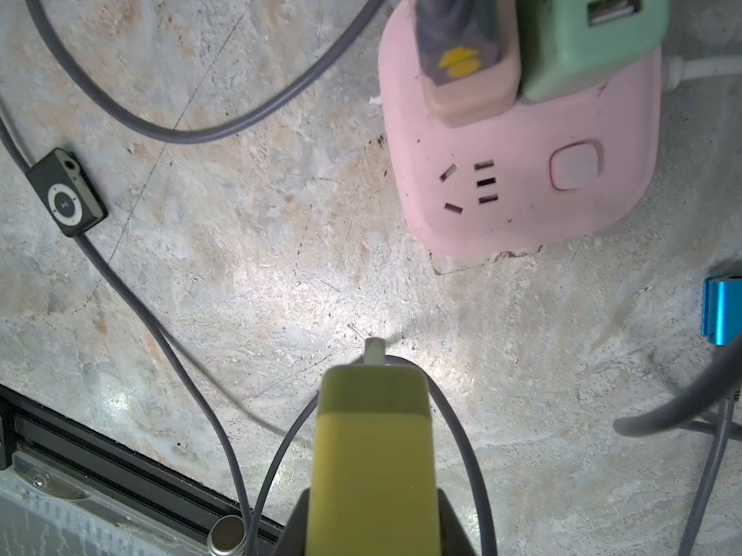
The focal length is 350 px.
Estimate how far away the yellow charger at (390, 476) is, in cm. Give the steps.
True span ≈ 2.4 cm
Edge pixels: (312, 476), (434, 476)
Span in pixels = 434 − 312 = 122 px
Depth = focal length × true span ÷ span in pixels = 350 × 2.4 ÷ 122 = 6.9 cm
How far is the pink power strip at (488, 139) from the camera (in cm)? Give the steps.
True span ≈ 10.4 cm
Edge pixels: (384, 119), (652, 172)
Span in pixels = √((652 − 384)² + (172 − 119)²) = 273 px
Depth = focal length × true span ÷ span in pixels = 350 × 10.4 ÷ 273 = 13.3 cm
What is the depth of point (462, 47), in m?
0.095
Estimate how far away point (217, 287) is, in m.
0.221
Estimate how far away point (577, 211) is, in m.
0.143
